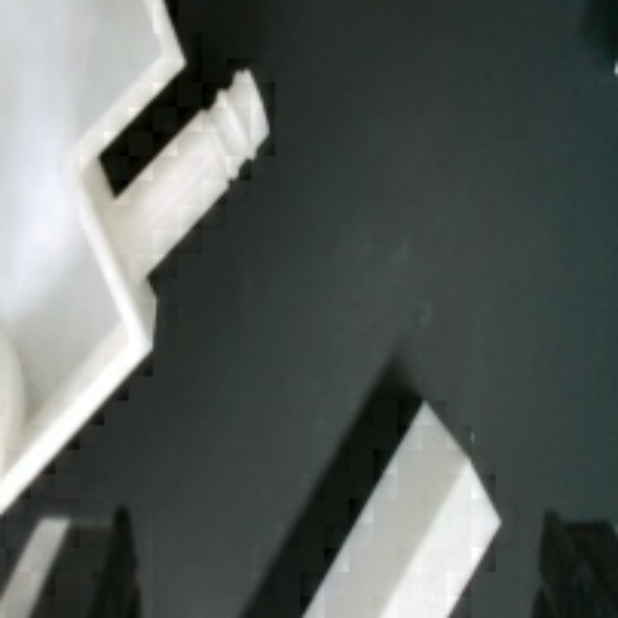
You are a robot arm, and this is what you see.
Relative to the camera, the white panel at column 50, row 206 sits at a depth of 14.6 cm.
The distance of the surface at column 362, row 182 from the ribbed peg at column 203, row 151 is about 5.9 cm.
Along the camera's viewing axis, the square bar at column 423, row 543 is 16.4 cm out.
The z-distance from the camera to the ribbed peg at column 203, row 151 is 14.0 cm.
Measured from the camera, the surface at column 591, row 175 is 19.7 cm away.
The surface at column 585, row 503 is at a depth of 22.1 cm.
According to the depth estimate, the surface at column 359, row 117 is 16.8 cm from the camera.
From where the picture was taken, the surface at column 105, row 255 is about 12.7 cm away.
